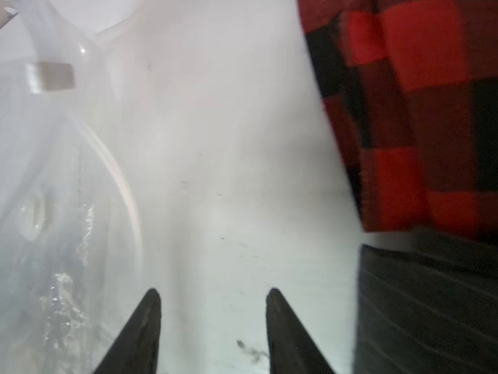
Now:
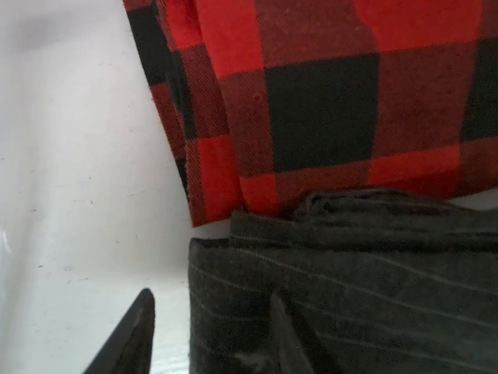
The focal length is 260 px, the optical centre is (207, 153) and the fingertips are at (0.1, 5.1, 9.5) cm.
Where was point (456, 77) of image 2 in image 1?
out of view
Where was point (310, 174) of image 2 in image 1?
out of view
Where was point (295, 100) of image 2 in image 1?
out of view
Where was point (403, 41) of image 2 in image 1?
out of view
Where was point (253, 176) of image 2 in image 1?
[446, 191]
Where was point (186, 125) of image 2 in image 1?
[362, 135]
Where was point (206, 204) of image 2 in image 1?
[381, 213]
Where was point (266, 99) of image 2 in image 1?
[471, 113]
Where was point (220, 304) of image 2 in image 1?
[399, 316]
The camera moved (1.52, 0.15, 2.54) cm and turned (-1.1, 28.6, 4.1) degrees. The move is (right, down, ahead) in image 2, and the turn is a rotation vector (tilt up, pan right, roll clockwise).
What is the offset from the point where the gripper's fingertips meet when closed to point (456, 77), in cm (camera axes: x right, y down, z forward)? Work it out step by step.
In image 1: out of view, so can't triangulate
Depth ≈ 9.7 cm
Right of the camera ≈ 9.3 cm
Down from the camera ≈ -2.6 cm
Offset = (right, down, depth) - fingertips = (9.3, -2.6, 9.7) - (0.1, 5.1, 9.5) = (9.2, -7.7, 0.2) cm
Between the fingers? no
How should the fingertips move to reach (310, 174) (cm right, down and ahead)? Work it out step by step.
In image 1: out of view, so can't triangulate
Depth ≈ 10.2 cm
Right of the camera = (x - centre x) · depth / focal length = (310 - 207) · 10.2 / 260 = 4.0 cm
Down from the camera = (y - centre y) · depth / focal length = (174 - 153) · 10.2 / 260 = 0.8 cm
Offset = (right, down, depth) - fingertips = (4.0, 0.8, 10.2) - (0.1, 5.1, 9.5) = (3.9, -4.3, 0.7) cm
Between the fingers? no
